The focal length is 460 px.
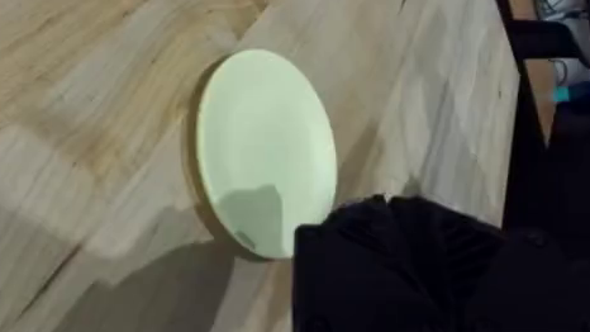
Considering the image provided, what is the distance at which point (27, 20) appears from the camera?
163 millimetres

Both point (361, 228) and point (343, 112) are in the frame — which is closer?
point (361, 228)

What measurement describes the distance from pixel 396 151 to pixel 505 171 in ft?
1.16

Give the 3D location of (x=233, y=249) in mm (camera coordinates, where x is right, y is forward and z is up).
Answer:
(-31, 230, -42)

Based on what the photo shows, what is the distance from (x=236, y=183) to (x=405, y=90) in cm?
24.5

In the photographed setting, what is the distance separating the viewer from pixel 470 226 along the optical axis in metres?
0.17

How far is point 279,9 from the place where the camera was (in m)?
0.29

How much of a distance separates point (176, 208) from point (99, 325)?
5.7cm

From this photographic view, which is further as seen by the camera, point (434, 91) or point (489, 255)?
point (434, 91)

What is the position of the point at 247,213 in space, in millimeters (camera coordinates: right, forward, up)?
(-24, 236, -24)

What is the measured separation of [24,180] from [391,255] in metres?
0.13

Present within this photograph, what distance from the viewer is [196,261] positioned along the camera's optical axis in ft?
0.69

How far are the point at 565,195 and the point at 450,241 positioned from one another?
2115 millimetres

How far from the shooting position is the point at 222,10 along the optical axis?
245 millimetres

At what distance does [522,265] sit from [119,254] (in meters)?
0.14

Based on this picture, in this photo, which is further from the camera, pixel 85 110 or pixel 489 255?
pixel 85 110

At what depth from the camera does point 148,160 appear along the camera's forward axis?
0.20m

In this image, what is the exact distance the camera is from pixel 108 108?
0.18 meters

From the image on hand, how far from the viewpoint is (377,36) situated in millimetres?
393

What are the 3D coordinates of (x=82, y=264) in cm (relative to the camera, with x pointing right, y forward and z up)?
(-7.8, 16.8, -3.6)

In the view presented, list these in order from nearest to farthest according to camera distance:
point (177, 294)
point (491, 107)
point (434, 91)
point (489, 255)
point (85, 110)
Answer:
point (489, 255) → point (85, 110) → point (177, 294) → point (434, 91) → point (491, 107)

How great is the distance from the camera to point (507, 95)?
0.74 meters

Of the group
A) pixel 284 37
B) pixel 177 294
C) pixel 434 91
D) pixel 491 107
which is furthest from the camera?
pixel 491 107
